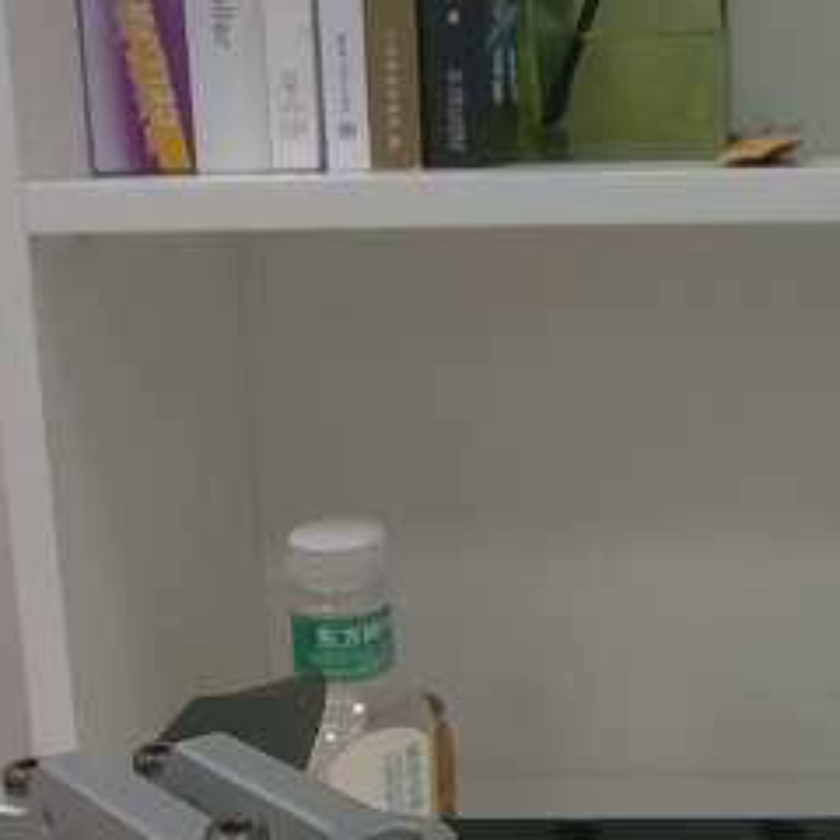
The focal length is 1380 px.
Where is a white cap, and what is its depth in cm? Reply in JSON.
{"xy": [337, 558], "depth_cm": 53.5}
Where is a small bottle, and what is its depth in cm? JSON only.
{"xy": [383, 750], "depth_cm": 54.2}
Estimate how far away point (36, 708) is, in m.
0.526
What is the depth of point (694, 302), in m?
0.719
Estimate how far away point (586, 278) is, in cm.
72.1
